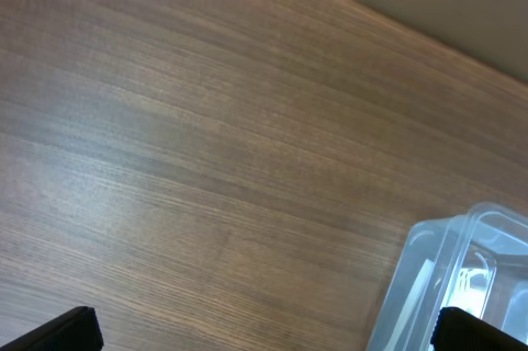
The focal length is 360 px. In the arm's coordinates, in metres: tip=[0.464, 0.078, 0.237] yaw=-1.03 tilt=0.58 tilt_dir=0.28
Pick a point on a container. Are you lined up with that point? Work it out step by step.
Container: at (487, 263)
Where the gripper would land: (226, 259)
Offset right in the picture ≈ 0.280 m
Offset up in the picture ≈ -0.004 m
Picture right, in the arm's axes = (cos(yaw), sin(yaw)) = (cos(-1.03), sin(-1.03)) = (0.515, -0.857)
Picture up, in the arm's axes = (-sin(yaw), cos(yaw)) = (0.857, 0.515)
Move = offset right × picture right + offset up × picture up = 0.280 × (0.515, -0.857) + (-0.004) × (0.857, 0.515) = (0.141, -0.242) m
New position = tip + move = (0.464, 0.078) + (0.141, -0.242) = (0.605, -0.164) m
Length of the move = √(0.141² + (-0.242)²) = 0.280 m
Lined up (within 0.02 m)? 0.280 ≥ 0.02, so no
